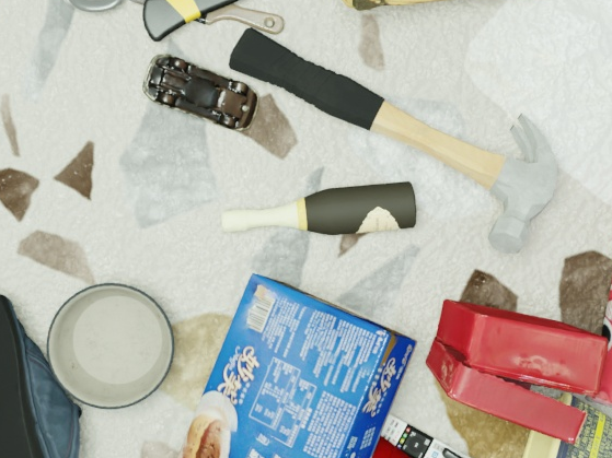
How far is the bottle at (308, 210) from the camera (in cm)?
96.0
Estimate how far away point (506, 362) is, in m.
0.869
